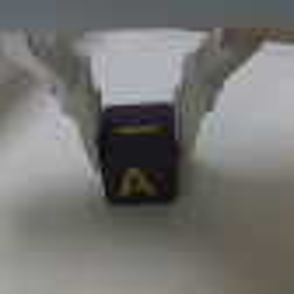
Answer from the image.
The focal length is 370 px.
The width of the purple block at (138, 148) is 3.6 centimetres.
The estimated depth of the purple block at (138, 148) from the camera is 17.1 centimetres.
